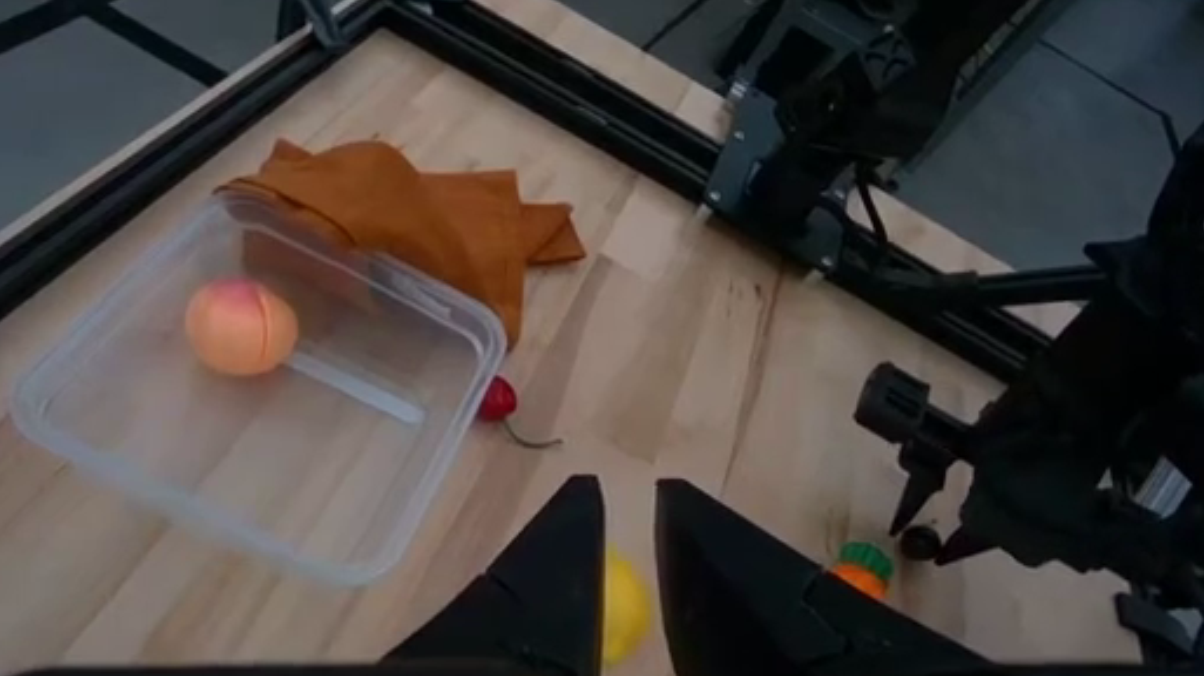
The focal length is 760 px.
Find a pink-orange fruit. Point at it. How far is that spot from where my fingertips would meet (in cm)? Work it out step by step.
Where the fingertips would meet: at (632, 523), depth ≈ 11.0 cm
Pink-orange fruit: at (240, 327), depth ≈ 37.3 cm
Forward = object depth - fingertip depth = 37.3 - 11.0 = 26.3 cm
Right of the fingertips ≈ -16.8 cm
Down from the fingertips ≈ -5.0 cm
Straight-line distance = √(forward² + right² + down²) = √(26.3² + (-16.8)² + (-5.0)²) = 31.6 cm
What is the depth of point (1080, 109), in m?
3.630
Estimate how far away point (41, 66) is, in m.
1.617
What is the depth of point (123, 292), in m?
0.336
